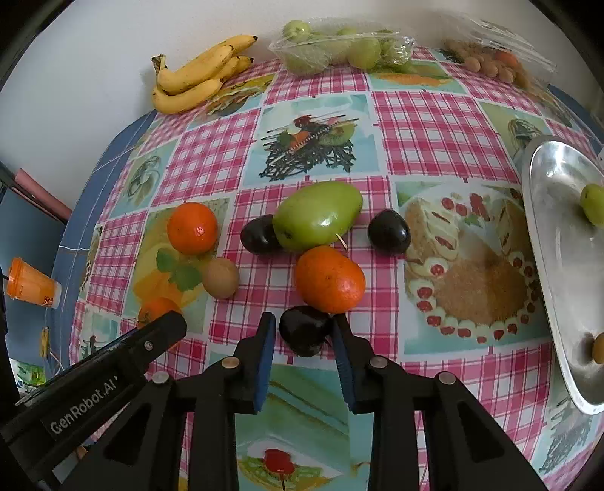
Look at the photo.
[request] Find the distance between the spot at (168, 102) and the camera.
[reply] About 291 mm.
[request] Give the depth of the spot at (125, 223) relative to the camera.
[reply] About 233 mm.
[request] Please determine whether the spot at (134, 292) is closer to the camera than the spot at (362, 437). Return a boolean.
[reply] False
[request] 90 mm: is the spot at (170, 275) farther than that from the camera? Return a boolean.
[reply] True
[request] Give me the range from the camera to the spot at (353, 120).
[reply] About 183 mm.
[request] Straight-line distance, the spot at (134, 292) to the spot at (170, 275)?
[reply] About 58 mm.
